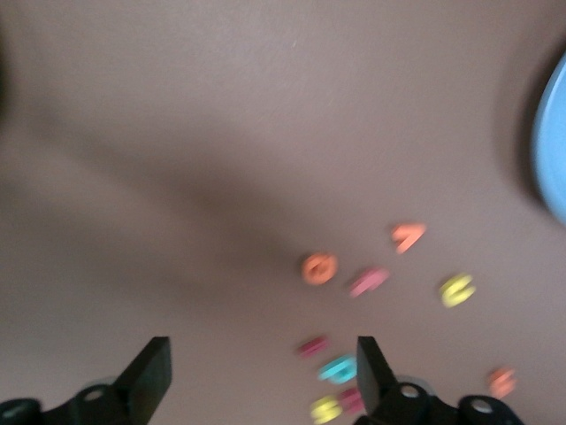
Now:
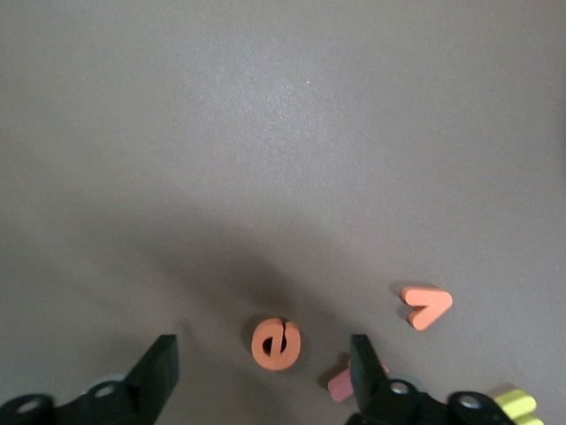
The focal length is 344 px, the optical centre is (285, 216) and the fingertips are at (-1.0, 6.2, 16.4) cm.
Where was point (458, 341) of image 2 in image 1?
[424, 256]
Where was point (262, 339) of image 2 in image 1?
[309, 268]
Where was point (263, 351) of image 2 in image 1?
[309, 274]
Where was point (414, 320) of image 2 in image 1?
[397, 248]
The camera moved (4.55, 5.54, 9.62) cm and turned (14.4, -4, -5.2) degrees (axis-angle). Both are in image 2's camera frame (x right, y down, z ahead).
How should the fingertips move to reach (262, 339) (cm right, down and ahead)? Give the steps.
Match in image 1: (309, 268)
Lens distortion: small
Without the rotation = (309, 268) rotated by (-14.4, 4, 5.2) degrees = (327, 366)
Disparity in x = 327 - 262 = 65 px
Pixels from centre = 327 - 285 = 42 px
Depth = (focal length * move right - pixels from centre * move ahead) / disparity = (344 * 4.55 - 42 * 9.62) / 65 = (1565.2 - 404.04) / 65 = 1161.16 / 65 = 17.9 cm
Right of the camera = (x - centre x) * depth / focal length = (262 - 285) * 17.9 / 344 = -1.2 cm
Down from the camera = (y - centre y) * depth / focal length = (339 - 216) * 17.9 / 344 = 6.4 cm
From the fingertips = (right, down, depth) - fingertips = (-1.2, 6.4, 17.9) - (-1.0, 6.2, 16.4) = (-0.2, 0.2, 1.5) cm
Between the fingers? no
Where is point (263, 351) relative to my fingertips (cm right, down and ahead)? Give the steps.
Match in image 1: (309, 274)
Lens distortion: small
Without the rotation = (309, 274) rotated by (-14.4, 4, 5.2) degrees = (326, 373)
Disparity in x = 326 - 263 = 63 px
Pixels from centre = 326 - 285 = 41 px
Depth = (focal length * move right - pixels from centre * move ahead) / disparity = (344 * 4.55 - 41 * 9.62) / 63 = (1565.2 - 394.42) / 63 = 1170.78 / 63 = 18.6 cm
Right of the camera = (x - centre x) * depth / focal length = (263 - 285) * 18.6 / 344 = -1.2 cm
Down from the camera = (y - centre y) * depth / focal length = (351 - 216) * 18.6 / 344 = 7.3 cm
From the fingertips = (right, down, depth) - fingertips = (-1.2, 7.3, 18.6) - (-1.0, 6.2, 16.4) = (-0.2, 1.1, 2.2) cm
Between the fingers? no
